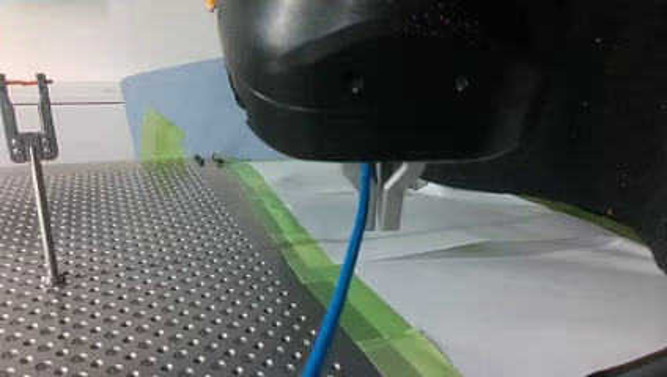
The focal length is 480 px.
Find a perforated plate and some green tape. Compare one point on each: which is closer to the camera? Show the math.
Perforated plate: pixel (184, 302), depth ~ 38.0 cm
Green tape: pixel (162, 137), depth ~ 79.6 cm
Depths: 38.0 < 79.6
Closer to the camera: perforated plate
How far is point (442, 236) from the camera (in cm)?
56.1
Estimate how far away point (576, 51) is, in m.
0.64
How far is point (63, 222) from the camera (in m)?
0.52
